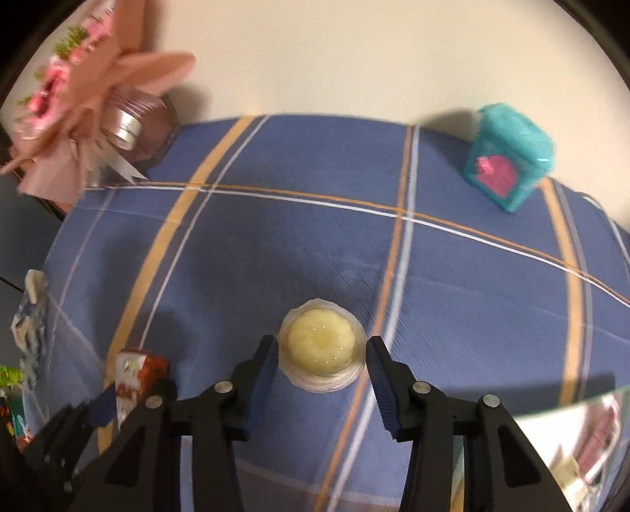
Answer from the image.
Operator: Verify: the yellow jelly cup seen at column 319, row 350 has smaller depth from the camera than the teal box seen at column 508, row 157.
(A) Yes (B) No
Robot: (A) Yes
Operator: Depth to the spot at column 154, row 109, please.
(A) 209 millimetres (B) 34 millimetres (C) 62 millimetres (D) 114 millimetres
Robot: (A) 209 millimetres
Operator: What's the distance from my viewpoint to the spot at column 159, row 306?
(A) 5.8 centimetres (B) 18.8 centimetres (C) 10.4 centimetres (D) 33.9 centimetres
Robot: (B) 18.8 centimetres
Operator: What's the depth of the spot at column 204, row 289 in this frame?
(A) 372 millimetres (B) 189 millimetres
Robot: (B) 189 millimetres
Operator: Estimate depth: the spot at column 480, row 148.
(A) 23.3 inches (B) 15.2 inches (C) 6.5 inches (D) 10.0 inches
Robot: (C) 6.5 inches
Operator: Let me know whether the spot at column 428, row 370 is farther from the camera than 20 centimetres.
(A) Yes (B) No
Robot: (B) No
